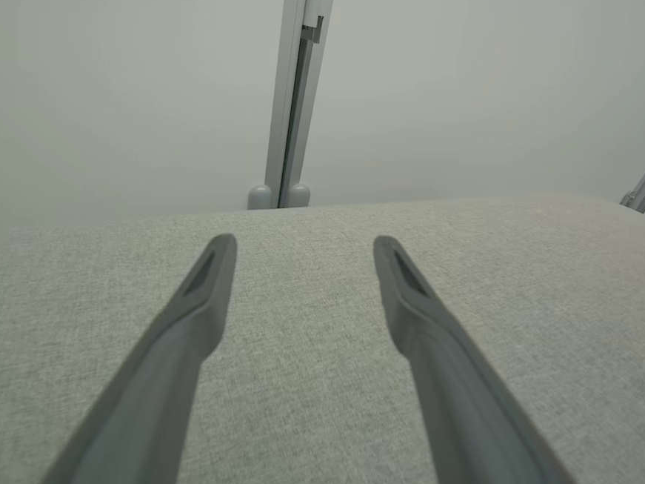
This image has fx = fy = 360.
At what distance from the camera does point x=299, y=435 appear? Report lengths in cm. Just the number. Answer: 15.0
Point x=231, y=4 is how far from the camera? Report lengths in cm. Just the number. Answer: 42.8
Point x=49, y=27 is how far from the camera? Report lengths in cm. Just the number. Answer: 37.4
Range to point x=381, y=433? Report lengths in cm. Just the number. Answer: 15.7
I want to know how far point x=318, y=415 is from point x=231, y=4. Report lengths in cm. Just the number. Answer: 47.2
Using depth, how far is point x=49, y=27 from point x=299, y=435? Report lengths in cm. Just the number. Answer: 49.0
Between point x=381, y=433 and point x=147, y=233, what's the distance? Report lengths in cm. Just the number. Answer: 20.3
What is the depth value of point x=147, y=233? Report lengths in cm. Just the number. Answer: 26.0
